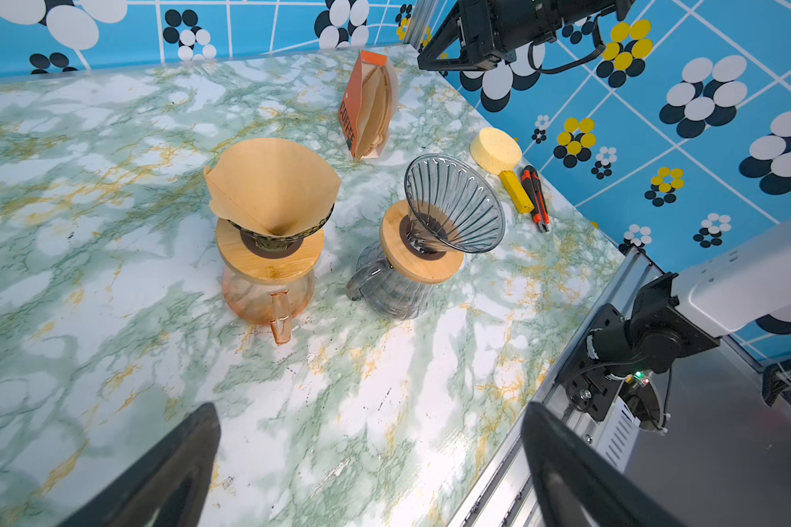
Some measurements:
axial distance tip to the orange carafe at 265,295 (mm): 187
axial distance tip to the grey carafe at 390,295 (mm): 239
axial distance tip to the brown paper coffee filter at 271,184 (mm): 218
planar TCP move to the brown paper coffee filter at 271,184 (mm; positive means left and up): [86, 2]
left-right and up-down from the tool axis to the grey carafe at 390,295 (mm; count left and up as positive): [-30, -132]
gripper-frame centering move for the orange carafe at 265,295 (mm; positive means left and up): [97, -92]
